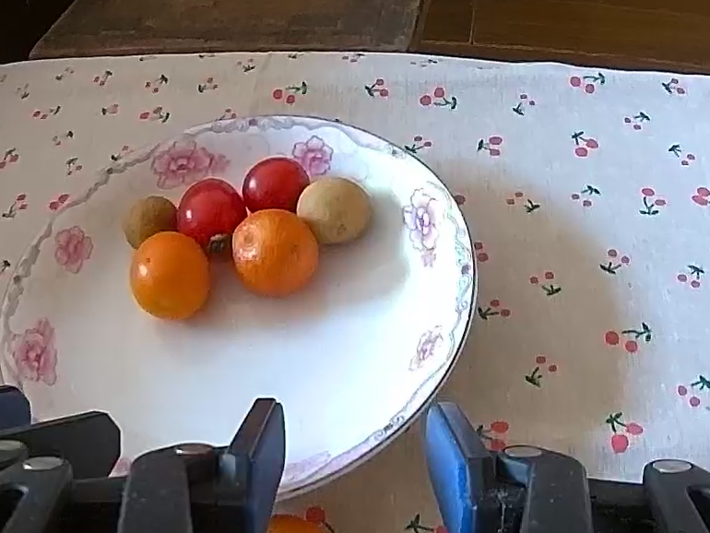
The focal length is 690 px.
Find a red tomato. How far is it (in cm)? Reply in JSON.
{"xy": [277, 181], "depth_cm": 28.9}
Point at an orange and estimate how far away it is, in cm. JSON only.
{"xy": [277, 252], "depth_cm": 26.3}
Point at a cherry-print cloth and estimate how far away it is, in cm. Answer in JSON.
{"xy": [702, 280], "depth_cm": 26.3}
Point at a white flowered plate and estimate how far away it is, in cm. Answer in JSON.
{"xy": [353, 351], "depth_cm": 25.8}
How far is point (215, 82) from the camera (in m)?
0.393
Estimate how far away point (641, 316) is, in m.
0.258
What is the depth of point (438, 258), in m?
0.261
